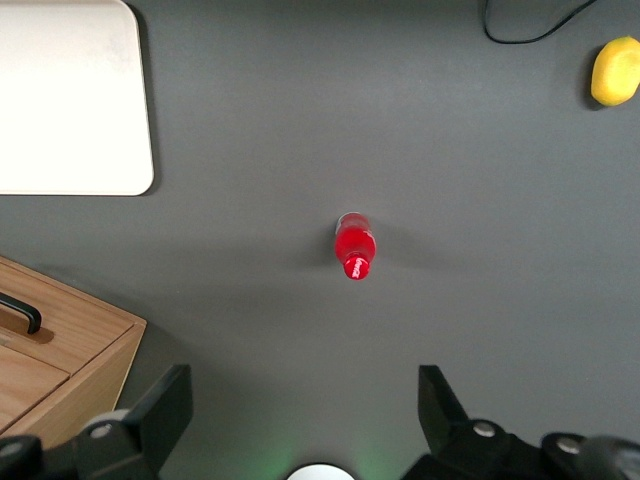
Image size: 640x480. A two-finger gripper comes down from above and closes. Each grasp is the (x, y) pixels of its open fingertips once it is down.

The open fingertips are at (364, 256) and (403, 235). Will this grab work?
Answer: No

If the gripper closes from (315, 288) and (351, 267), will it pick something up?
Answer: No

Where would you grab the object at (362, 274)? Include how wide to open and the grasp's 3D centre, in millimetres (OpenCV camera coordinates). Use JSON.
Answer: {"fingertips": [[325, 270], [381, 238]], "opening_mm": 73, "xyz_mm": [32, 17, 440]}

